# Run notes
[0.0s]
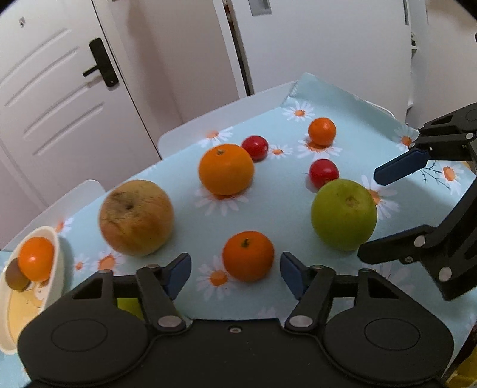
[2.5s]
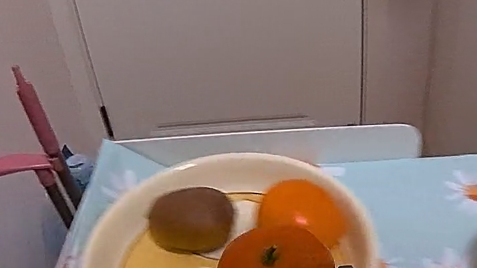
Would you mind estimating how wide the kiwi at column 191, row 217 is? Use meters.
0.066 meters.

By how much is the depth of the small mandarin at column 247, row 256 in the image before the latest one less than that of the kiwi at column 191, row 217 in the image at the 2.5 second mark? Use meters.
0.194 meters.

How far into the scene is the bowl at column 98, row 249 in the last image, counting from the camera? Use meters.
0.334 meters.

